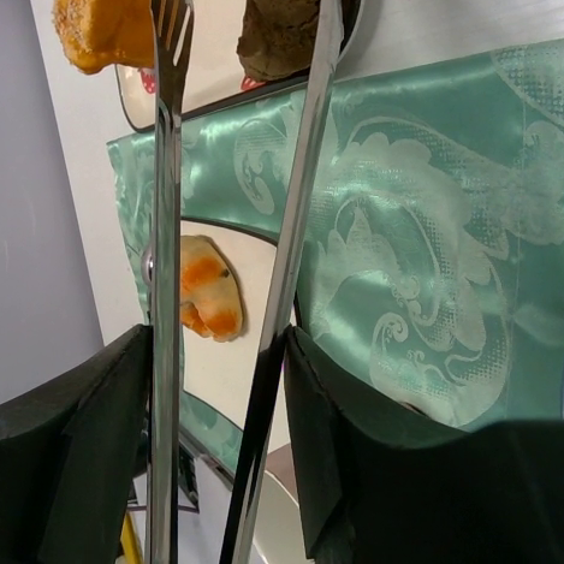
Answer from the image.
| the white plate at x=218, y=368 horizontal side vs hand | left |
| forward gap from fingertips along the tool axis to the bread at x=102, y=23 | 320mm |
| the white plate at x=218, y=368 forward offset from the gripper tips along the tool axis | 162mm |
